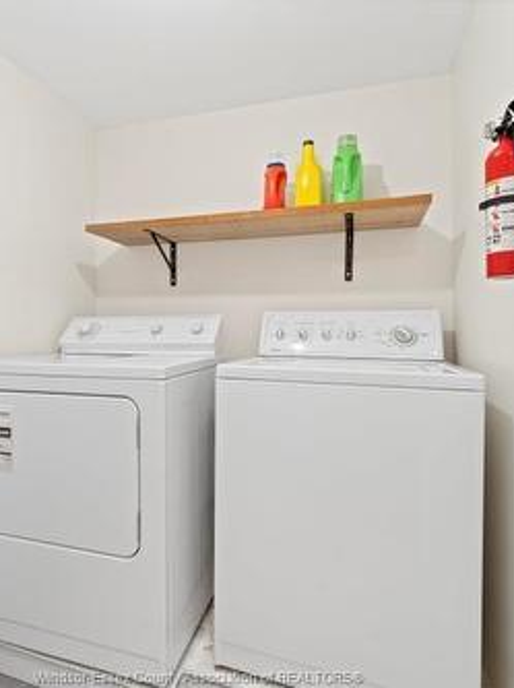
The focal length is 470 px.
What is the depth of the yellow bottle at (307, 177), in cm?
200.4
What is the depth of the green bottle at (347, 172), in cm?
192.4
